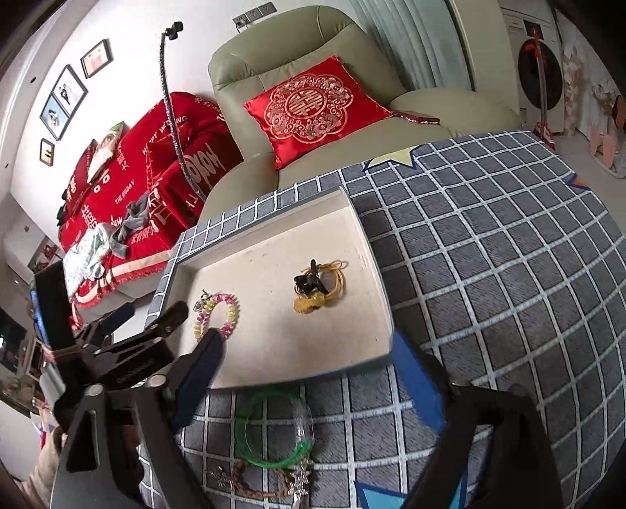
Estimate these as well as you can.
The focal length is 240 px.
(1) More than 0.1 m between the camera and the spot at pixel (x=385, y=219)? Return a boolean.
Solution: True
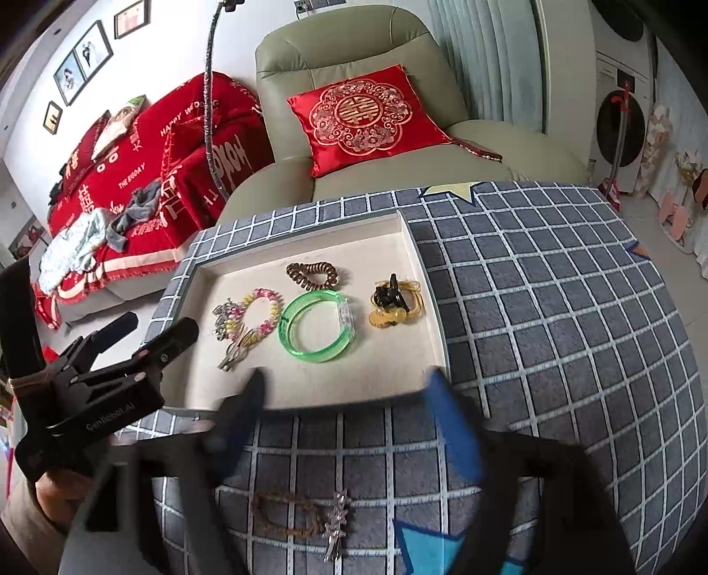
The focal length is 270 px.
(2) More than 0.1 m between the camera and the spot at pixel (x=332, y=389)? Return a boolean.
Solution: True
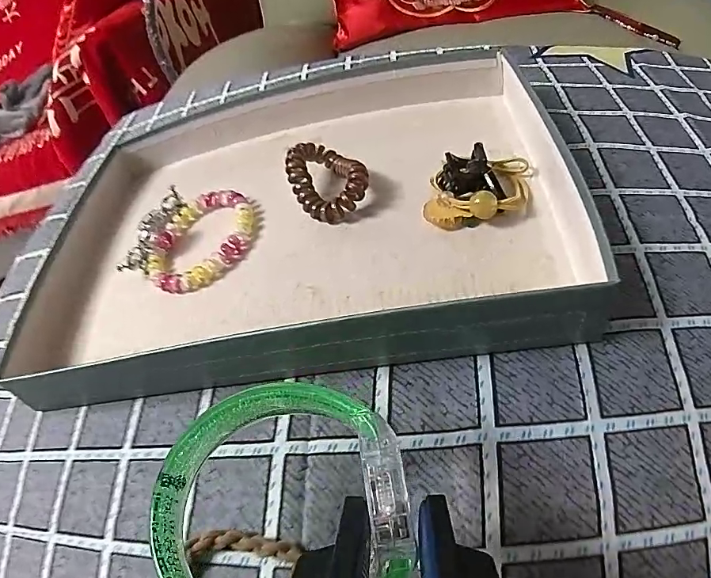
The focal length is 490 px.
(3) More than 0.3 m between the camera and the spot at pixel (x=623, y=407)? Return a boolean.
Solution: False
